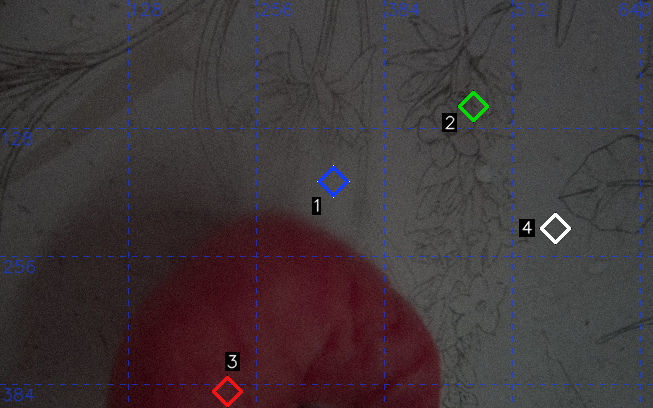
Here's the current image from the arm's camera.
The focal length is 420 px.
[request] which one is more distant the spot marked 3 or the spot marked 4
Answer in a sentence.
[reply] Comparing how far the spot marked 3 and the spot marked 4 are from the camera, the farther is the spot marked 4.
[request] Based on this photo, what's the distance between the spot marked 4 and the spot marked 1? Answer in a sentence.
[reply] The Euclidean distance from the spot marked 4 to the spot marked 1 measures 8.4 cm.
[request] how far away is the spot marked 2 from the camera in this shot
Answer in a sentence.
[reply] The depth at the spot marked 2 is 15.6 cm.
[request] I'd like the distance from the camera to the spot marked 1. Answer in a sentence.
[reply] The spot marked 1 is at a depth of 14.2 cm.
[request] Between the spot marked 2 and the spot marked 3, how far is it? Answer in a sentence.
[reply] The distance of the spot marked 3 from the spot marked 2 is about 12.5 cm.
